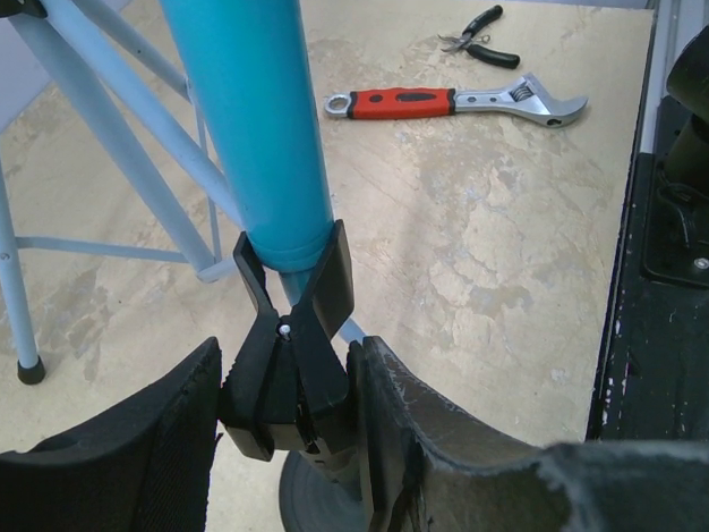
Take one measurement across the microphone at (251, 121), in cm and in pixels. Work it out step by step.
True size ≈ 2.8 cm
Edges: (212, 136), (314, 98)
Size in the image = √((314 - 212)² + (136 - 98)²) = 109 px
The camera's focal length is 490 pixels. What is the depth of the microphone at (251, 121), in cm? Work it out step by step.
Depth = focal length × true size / size in the image = 490 × 2.8 / 109 = 12.6 cm
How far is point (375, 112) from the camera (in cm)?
49.8
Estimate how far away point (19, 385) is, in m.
0.410
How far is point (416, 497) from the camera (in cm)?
7.0
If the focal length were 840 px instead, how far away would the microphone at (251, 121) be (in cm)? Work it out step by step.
Depth = focal length × true size / size in the image = 840 × 2.8 / 109 = 21.6 cm
